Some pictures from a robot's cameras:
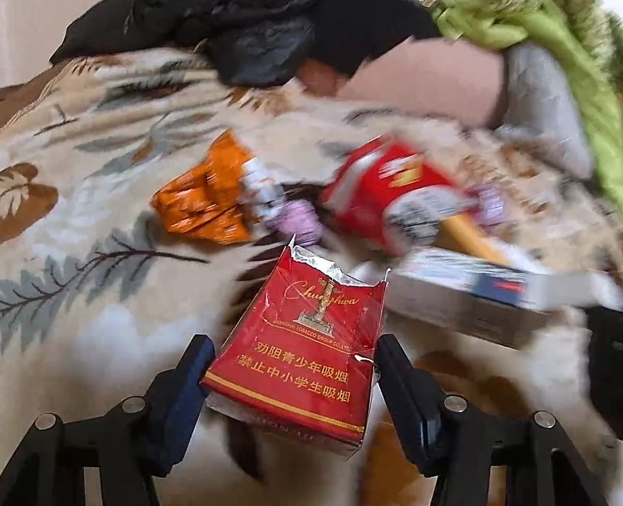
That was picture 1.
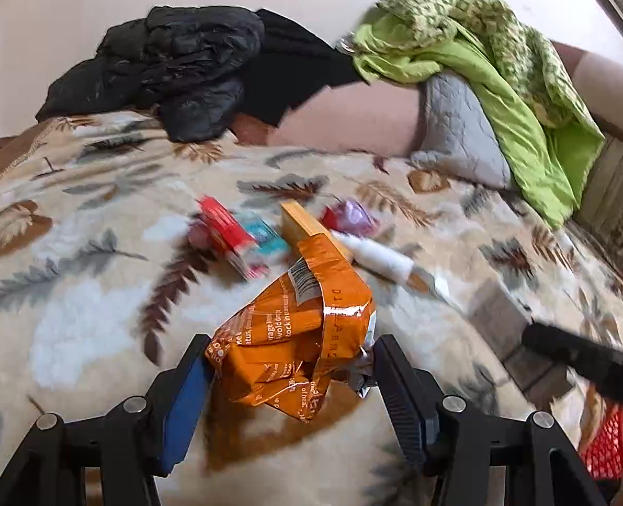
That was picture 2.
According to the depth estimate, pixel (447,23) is 65 cm from the camera.
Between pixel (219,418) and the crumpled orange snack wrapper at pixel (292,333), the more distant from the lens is pixel (219,418).
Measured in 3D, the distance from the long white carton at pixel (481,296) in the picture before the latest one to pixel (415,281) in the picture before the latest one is 3 cm.
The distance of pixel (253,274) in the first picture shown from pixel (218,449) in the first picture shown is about 11 cm.
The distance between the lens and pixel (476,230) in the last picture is 47 cm.
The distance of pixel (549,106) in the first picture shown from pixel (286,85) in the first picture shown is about 54 cm.
